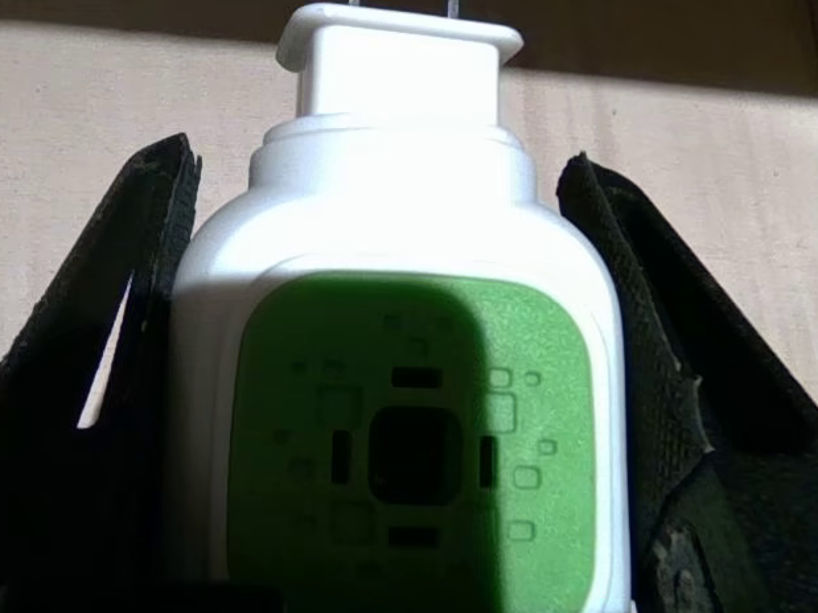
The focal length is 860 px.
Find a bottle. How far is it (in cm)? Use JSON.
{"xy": [394, 480], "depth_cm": 7.6}
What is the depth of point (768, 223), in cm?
24.1
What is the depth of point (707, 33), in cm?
26.0
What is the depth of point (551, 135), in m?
0.239
